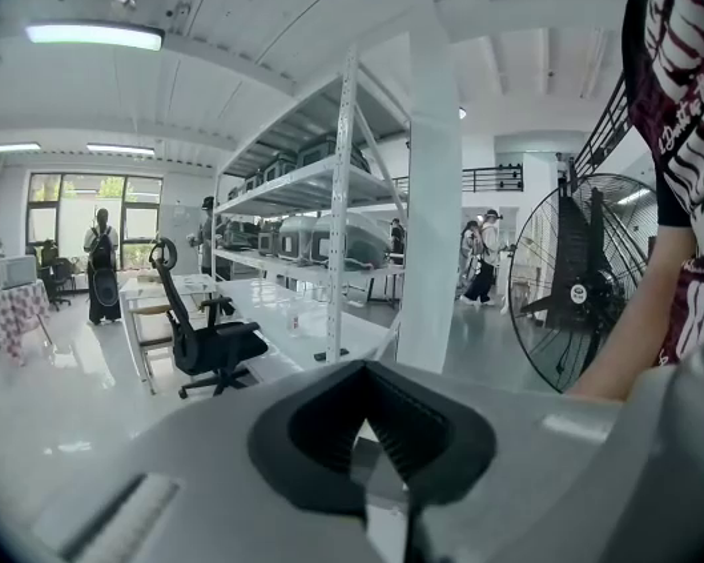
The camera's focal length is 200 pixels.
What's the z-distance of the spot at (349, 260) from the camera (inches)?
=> 31.8 in
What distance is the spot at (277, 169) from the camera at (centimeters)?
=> 102.7 cm
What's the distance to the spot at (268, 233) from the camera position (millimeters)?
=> 1321 mm
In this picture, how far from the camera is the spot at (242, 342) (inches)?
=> 47.4 in
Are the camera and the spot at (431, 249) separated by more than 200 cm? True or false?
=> false
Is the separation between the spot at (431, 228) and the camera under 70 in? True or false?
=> true
